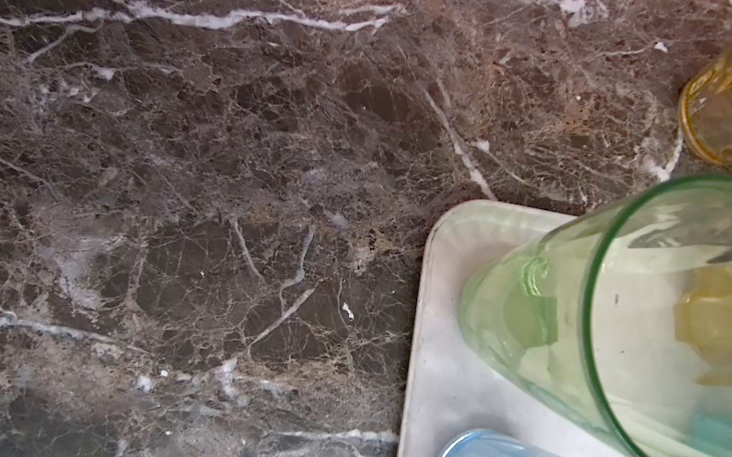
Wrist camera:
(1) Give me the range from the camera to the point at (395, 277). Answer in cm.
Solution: 25.4
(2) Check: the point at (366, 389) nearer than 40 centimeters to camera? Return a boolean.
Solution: true
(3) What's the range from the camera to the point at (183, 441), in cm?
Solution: 23.0
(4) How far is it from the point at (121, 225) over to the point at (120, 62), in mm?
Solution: 88
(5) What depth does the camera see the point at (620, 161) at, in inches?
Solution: 11.0
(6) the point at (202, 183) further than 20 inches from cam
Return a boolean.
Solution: false
